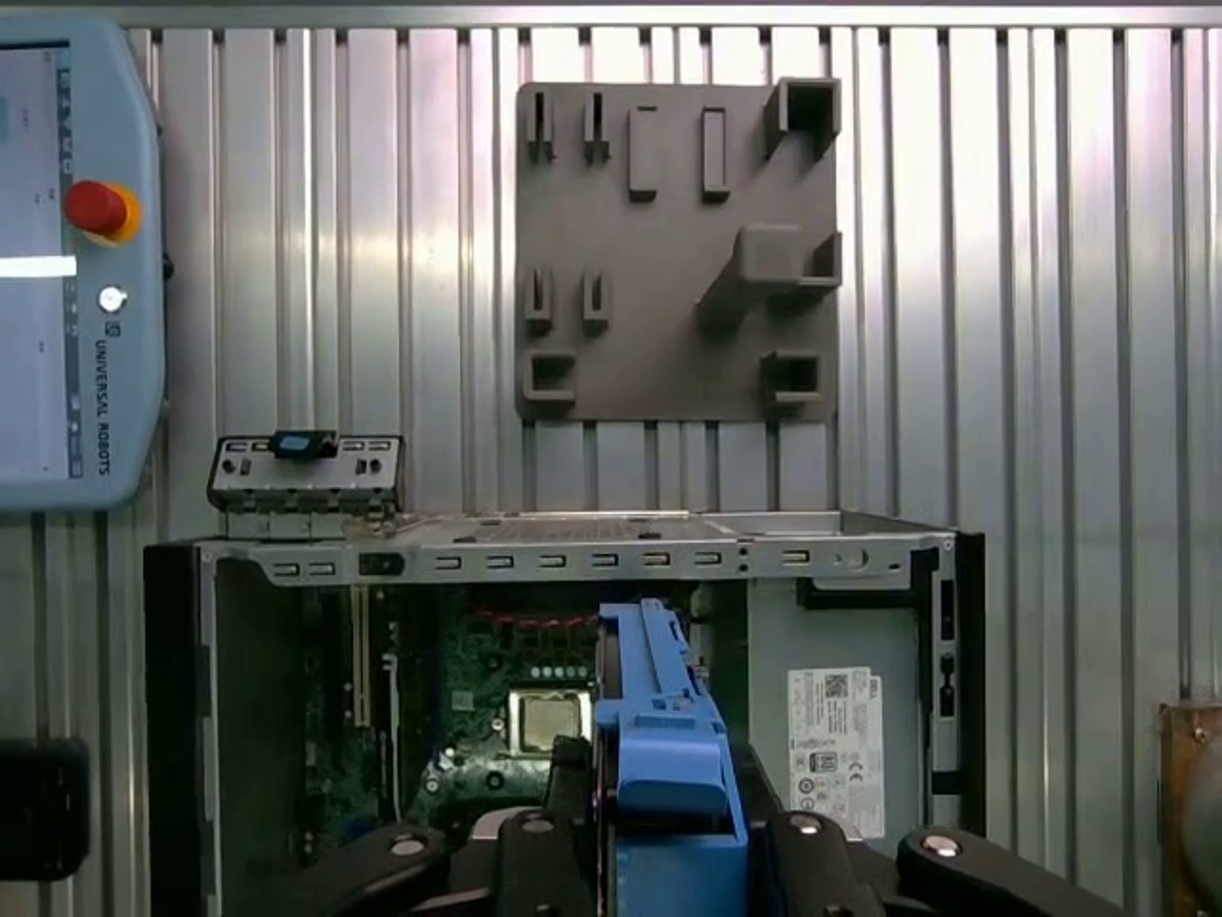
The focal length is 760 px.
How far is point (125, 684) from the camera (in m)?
0.484
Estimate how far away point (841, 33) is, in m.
0.496
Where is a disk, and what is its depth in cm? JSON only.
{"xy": [659, 747], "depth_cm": 12.4}
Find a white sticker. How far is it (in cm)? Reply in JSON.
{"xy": [841, 709], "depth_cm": 33.7}
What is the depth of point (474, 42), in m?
0.489
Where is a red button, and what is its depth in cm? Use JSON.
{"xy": [92, 209], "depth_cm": 42.1}
